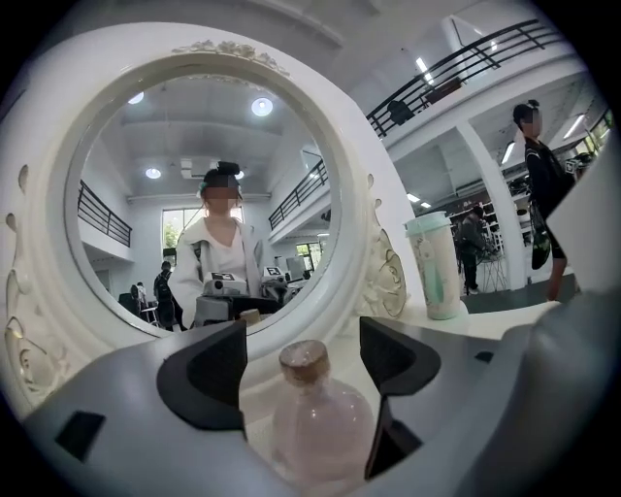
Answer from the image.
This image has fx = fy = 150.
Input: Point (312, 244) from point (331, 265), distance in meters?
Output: 5.39 meters.
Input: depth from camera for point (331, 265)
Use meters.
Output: 0.20 meters.
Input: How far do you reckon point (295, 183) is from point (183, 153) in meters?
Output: 3.70 meters.
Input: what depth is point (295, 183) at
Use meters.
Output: 4.85 meters.
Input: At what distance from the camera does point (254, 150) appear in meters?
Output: 4.01 meters.
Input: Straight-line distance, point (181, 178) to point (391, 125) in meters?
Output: 5.99 meters.
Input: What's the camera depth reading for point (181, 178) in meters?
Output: 3.68 meters.
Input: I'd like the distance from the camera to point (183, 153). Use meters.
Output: 3.06 meters.
